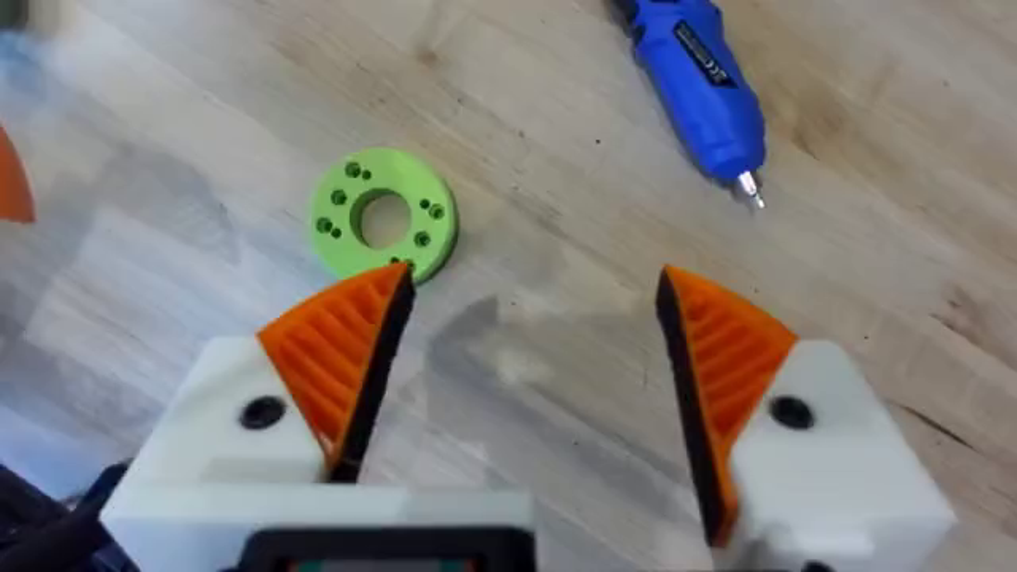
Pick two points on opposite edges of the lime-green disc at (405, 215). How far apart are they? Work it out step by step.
True span ~ 9.0 cm
Edges: (311, 210), (457, 219)
Span in the image = sqrt((457 - 311)**2 + (219 - 210)**2) = 146 px
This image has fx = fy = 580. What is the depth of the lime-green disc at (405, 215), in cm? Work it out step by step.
Depth = focal length * true span / span in the image = 580 * 9.0 / 146 = 35.8 cm
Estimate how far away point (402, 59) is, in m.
0.384
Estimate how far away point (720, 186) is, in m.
0.380
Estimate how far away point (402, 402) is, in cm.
36.9
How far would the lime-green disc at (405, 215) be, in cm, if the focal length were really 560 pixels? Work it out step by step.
Depth = focal length * true span / span in the image = 560 * 9.0 / 146 = 34.5 cm
